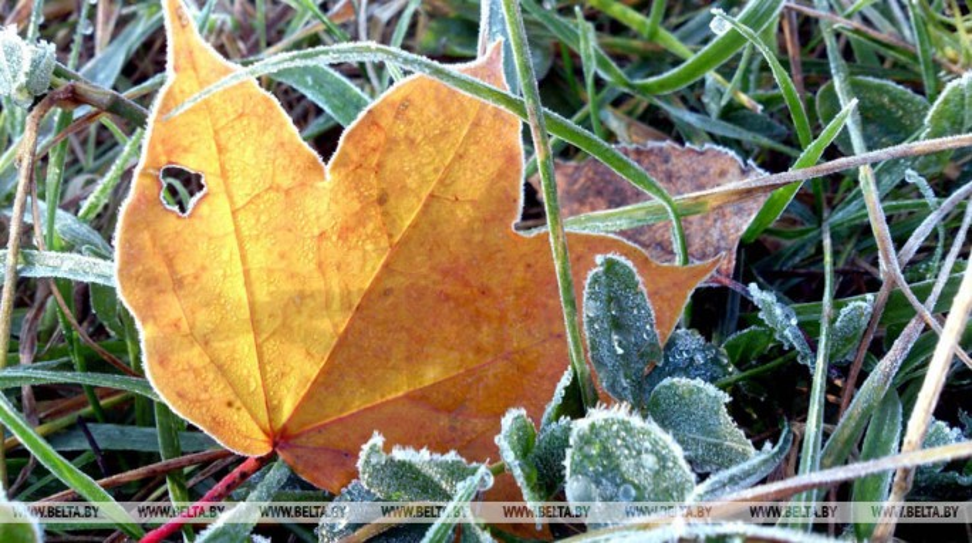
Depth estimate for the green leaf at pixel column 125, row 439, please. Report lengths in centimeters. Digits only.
20.4
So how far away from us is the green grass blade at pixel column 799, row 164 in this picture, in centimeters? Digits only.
19.5
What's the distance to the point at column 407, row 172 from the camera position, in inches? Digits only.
7.0
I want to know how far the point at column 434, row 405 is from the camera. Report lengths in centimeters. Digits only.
17.9
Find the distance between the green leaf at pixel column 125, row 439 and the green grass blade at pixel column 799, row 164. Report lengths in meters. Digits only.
0.113
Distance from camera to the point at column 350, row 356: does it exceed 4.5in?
Yep
